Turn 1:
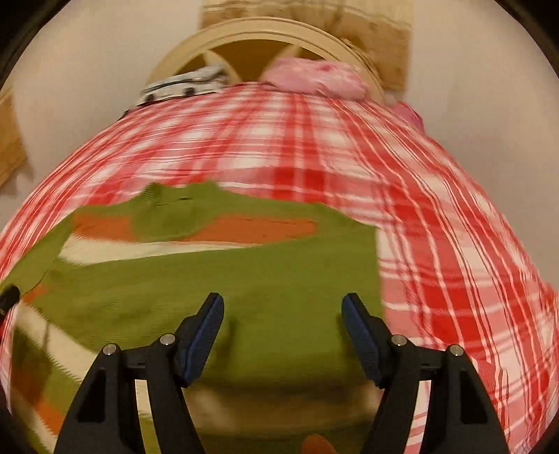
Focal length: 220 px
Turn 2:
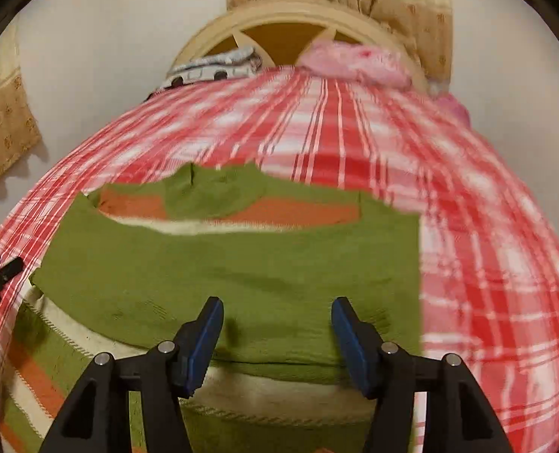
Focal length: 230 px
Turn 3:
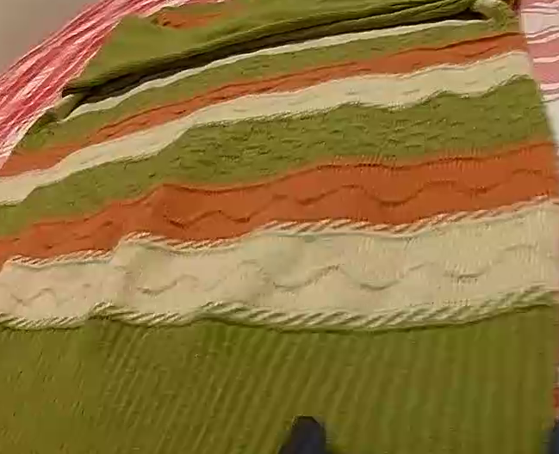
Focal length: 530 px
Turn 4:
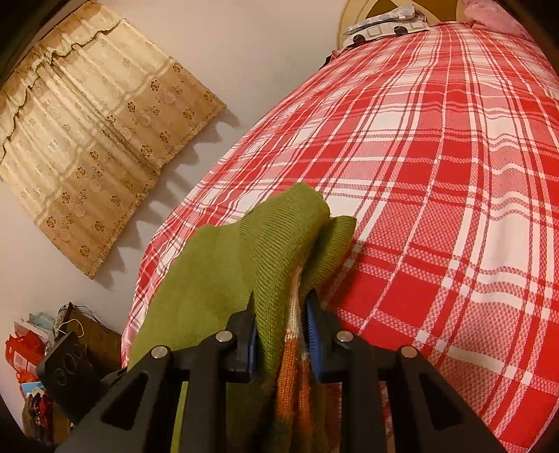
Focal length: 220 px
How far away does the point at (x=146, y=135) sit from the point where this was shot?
Approximately 100 centimeters.
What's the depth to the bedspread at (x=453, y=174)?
Approximately 13 centimeters.
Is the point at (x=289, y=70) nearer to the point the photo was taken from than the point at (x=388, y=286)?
No.
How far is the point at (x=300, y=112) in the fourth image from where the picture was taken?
Approximately 44 centimeters.
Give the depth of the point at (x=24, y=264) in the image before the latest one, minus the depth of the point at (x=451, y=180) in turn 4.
12 centimeters.
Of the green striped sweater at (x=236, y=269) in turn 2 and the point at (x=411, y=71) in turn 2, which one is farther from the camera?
The point at (x=411, y=71) in turn 2.
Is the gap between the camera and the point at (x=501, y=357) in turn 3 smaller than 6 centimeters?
No.
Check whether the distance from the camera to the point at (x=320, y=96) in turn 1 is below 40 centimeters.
No.
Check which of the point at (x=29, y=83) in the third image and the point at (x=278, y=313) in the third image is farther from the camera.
The point at (x=29, y=83) in the third image.
